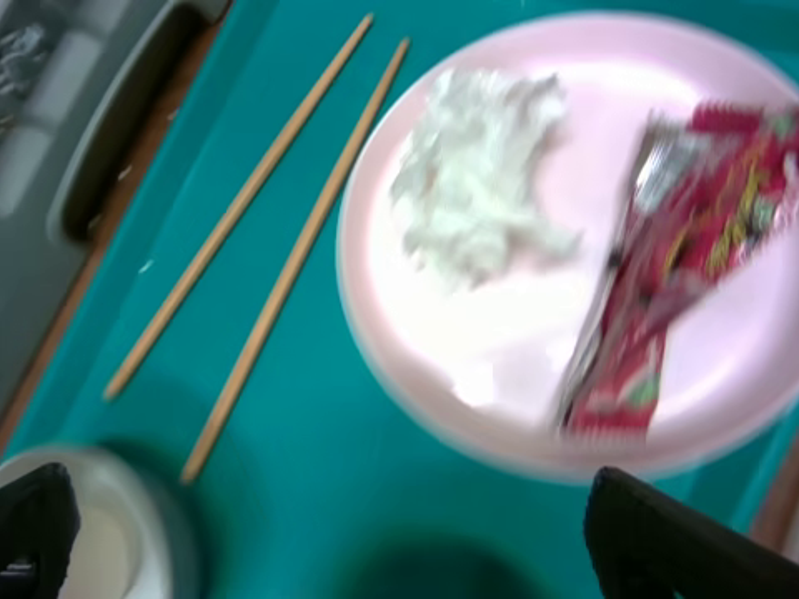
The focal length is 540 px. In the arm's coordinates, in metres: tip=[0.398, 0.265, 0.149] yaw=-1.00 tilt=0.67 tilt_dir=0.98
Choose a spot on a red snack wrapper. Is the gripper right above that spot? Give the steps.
Red snack wrapper: pixel (741, 167)
Where the gripper would land: (432, 435)
Error right in the picture ~ 0.112 m
Error up in the picture ~ 0.095 m
Picture right, in the arm's axes = (cos(yaw), sin(yaw)) = (cos(-1.00), sin(-1.00)) = (0.540, -0.841)
Picture up, in the arm's axes = (-sin(yaw), cos(yaw)) = (0.841, 0.540)
Move = error right * picture right + error up * picture up = 0.112 * (0.540, -0.841) + 0.095 * (0.841, 0.540) = (0.140, -0.043) m
Target = tip + move = (0.398, 0.265) + (0.140, -0.043) = (0.538, 0.222) m
Length of the move = sqrt(0.140**2 + (-0.043)**2) = 0.146 m
Lined up (within 0.02 m)? 0.146 >= 0.02, so no
